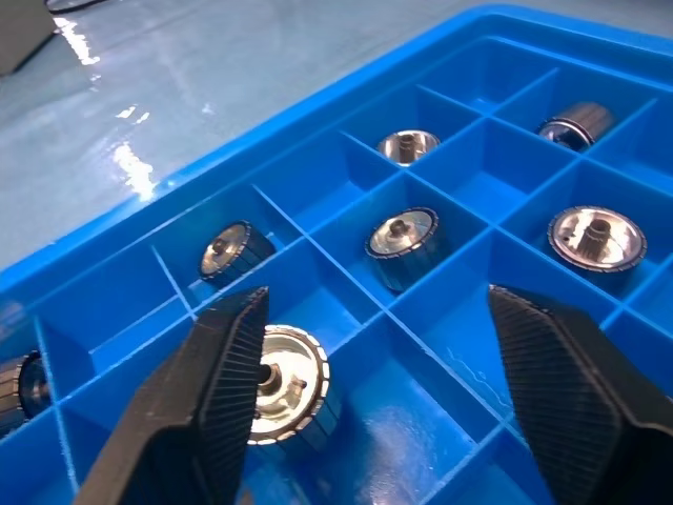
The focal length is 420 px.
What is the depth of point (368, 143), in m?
0.221
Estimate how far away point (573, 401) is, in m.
0.068
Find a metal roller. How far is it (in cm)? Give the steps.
Location: (298, 410)
Edges: (289, 457), (308, 334)
Size in pixels = √((308 − 289)² + (457 − 334)²) = 124 px
Real size ≈ 3.8 cm
Depth = focal length × real size ÷ size in pixels = 420 × 3.8 ÷ 124 = 12.9 cm
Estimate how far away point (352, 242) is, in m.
0.188
